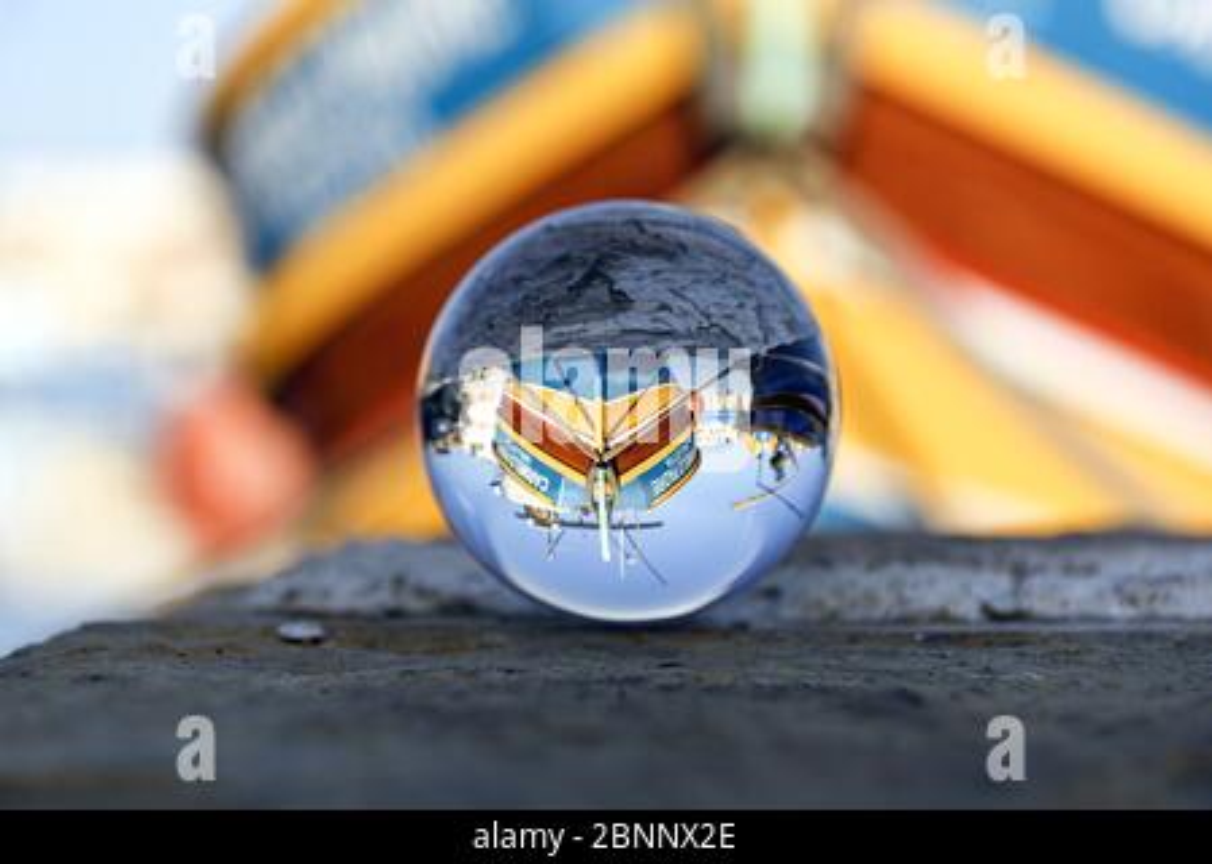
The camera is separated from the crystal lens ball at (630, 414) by 46.6 cm.
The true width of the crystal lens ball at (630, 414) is 8.0 cm.
